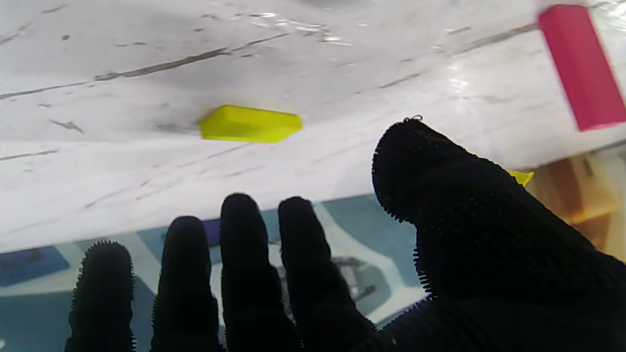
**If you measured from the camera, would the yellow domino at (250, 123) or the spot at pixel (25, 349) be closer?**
the yellow domino at (250, 123)

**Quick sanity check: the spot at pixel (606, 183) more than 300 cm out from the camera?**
no

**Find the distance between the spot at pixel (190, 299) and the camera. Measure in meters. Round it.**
around 0.11 m

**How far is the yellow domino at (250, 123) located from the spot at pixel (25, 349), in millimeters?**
around 495 mm

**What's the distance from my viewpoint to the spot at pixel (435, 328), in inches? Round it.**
around 2 in

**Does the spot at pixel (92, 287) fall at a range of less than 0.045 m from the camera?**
no

